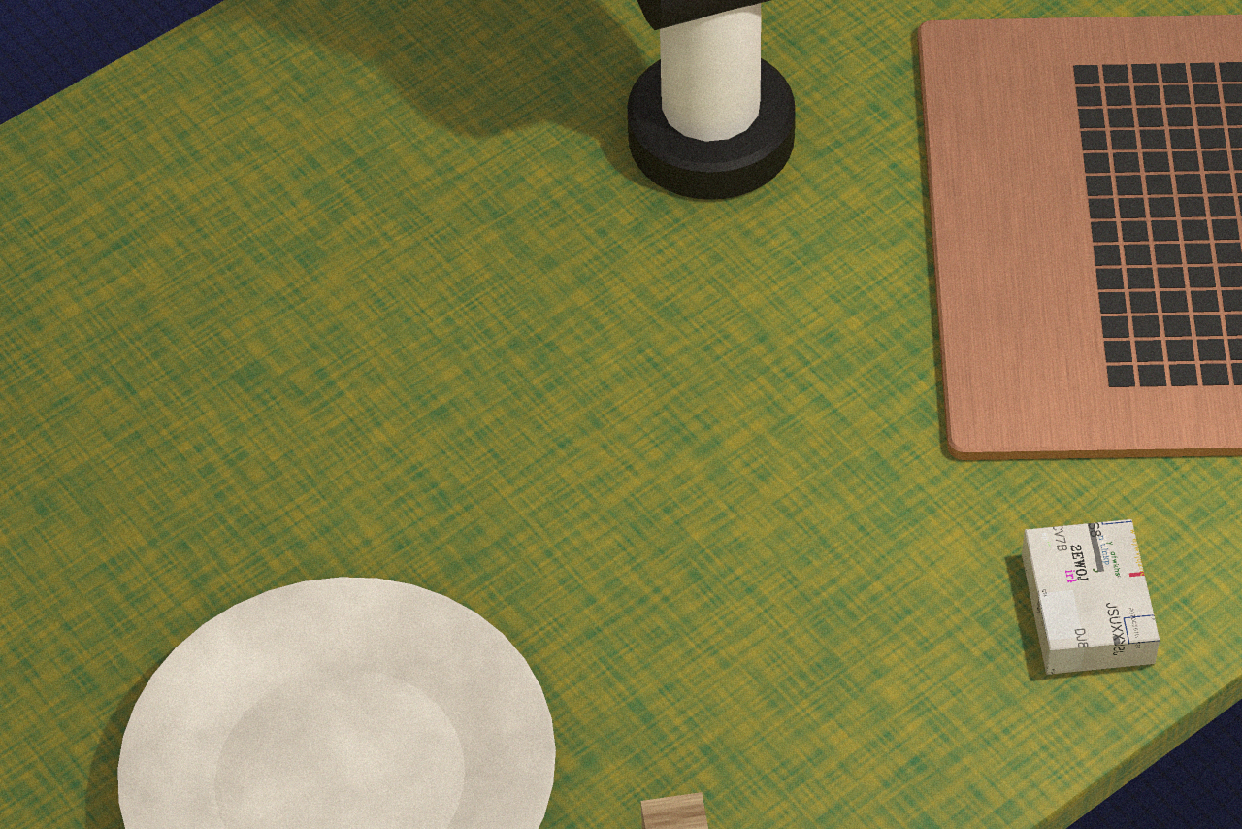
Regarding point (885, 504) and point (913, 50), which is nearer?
point (885, 504)

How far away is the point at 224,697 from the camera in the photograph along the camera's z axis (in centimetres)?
189.9

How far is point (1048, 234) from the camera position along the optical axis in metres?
2.081

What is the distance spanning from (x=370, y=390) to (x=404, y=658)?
0.202 metres

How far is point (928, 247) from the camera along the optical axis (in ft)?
6.867

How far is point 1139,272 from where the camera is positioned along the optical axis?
2060 mm

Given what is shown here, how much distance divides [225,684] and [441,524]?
6.61 inches

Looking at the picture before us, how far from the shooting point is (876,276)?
208.0 cm

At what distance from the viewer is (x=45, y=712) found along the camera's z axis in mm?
1906

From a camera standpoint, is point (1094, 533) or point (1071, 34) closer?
point (1094, 533)

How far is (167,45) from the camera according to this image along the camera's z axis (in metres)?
2.214

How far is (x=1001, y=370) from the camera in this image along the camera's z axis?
6.623ft

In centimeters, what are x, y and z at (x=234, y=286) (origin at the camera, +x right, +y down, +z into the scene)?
(-24.5, -8.1, 208.9)

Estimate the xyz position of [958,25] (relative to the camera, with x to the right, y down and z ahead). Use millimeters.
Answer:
(224, -258, 2189)

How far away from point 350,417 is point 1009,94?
486 millimetres

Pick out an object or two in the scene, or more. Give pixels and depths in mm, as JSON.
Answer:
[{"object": "box", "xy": [1090, 597], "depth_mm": 1901}]

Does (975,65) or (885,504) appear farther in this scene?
(975,65)

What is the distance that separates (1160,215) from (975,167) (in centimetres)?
12.1
